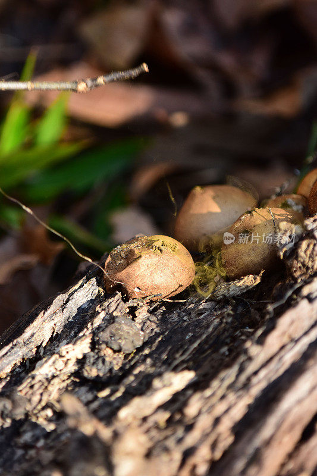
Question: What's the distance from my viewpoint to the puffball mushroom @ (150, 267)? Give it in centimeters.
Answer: About 19.9cm

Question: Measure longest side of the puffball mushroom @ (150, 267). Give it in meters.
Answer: About 0.029m

